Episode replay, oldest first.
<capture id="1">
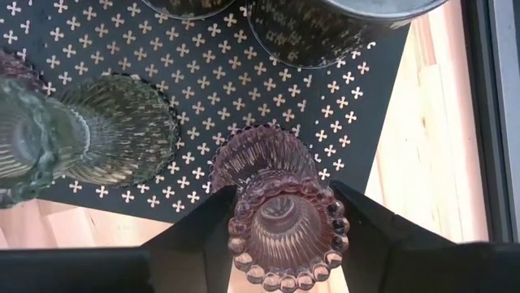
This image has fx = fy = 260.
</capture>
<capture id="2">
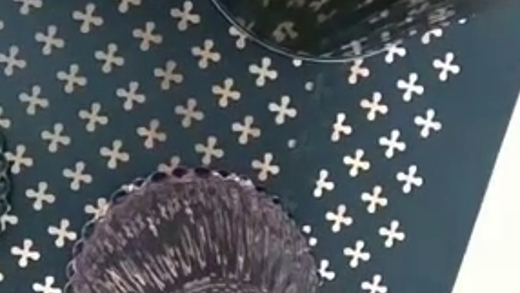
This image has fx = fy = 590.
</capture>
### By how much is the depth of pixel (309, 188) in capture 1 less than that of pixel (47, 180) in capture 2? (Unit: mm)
66 millimeters

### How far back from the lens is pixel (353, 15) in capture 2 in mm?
118 millimeters

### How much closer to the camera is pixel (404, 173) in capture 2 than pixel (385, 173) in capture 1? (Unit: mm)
151 millimeters

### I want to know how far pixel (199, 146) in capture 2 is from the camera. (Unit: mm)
160 millimeters

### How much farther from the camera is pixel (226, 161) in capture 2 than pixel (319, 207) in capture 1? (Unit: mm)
74 millimeters

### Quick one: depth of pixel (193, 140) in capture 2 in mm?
159 millimeters

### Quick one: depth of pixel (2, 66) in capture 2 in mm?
149 millimeters

